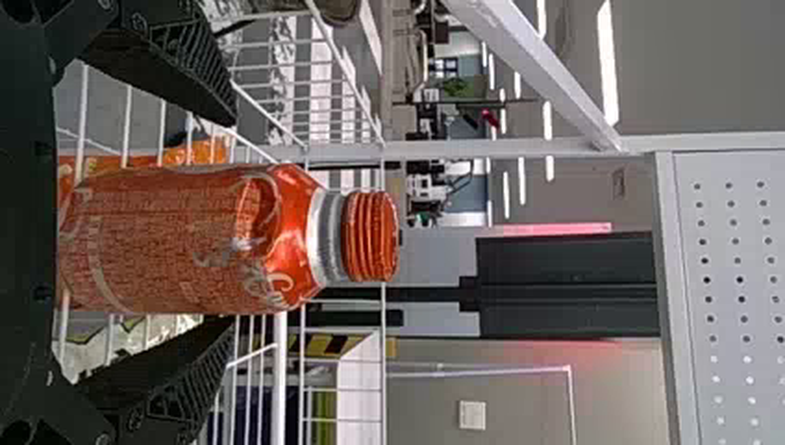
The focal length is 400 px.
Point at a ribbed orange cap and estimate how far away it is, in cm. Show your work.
Position in the image: (369, 230)
Opposite edges: (369, 193), (369, 280)
Size in pixels = 280 − 193 = 87 px
True size ≈ 3.5 cm
Depth = focal length × true size / size in pixels = 400 × 3.5 / 87 = 16.1 cm
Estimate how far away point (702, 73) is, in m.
2.492
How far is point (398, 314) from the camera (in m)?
1.505
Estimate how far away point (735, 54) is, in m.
2.230
